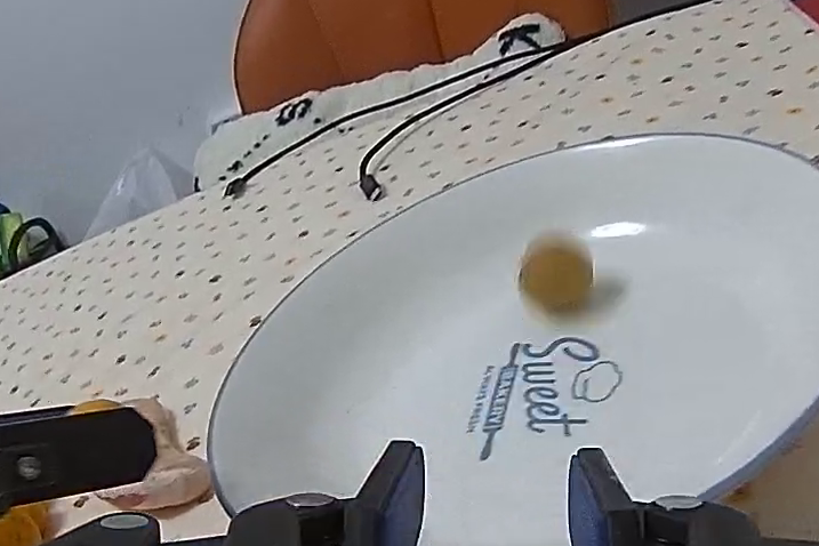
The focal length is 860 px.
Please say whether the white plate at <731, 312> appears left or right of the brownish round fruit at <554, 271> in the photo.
right
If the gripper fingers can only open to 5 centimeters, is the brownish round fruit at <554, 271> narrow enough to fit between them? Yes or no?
yes
